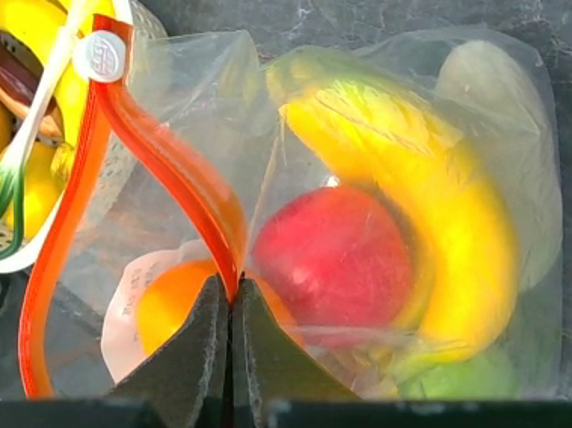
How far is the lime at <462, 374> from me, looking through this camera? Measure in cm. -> 27.7 centimeters
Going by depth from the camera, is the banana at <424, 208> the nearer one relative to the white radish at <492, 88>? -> yes
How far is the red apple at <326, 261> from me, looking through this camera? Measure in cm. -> 25.8 centimeters
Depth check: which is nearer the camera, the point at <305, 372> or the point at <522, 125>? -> the point at <305, 372>
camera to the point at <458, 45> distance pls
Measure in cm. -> 35.0 centimeters
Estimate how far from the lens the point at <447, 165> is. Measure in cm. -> 24.2 centimeters
